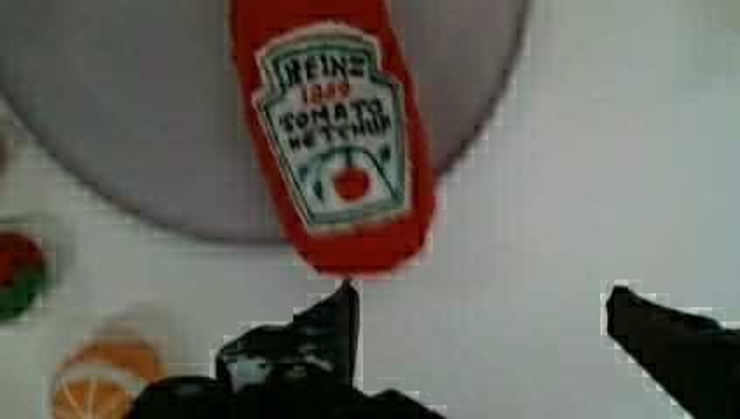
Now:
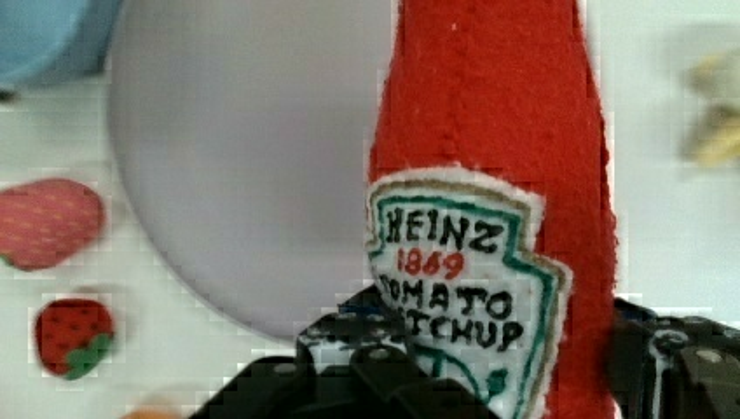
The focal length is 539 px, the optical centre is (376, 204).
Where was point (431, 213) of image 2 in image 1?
moved
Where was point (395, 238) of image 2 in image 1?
moved
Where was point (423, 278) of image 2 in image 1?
moved
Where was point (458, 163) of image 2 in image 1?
moved
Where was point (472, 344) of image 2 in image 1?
moved
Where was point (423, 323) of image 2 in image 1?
moved
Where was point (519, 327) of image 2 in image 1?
moved
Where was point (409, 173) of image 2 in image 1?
moved
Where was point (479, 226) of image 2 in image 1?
moved
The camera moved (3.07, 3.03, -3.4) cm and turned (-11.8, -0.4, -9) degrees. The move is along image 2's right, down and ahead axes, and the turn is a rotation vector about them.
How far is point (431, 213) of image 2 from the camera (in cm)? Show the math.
In image 1: it moved, so can't triangulate
Estimated depth ≈ 11.5 cm
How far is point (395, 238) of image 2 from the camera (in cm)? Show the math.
In image 1: it moved, so can't triangulate
Estimated depth ≈ 12.2 cm
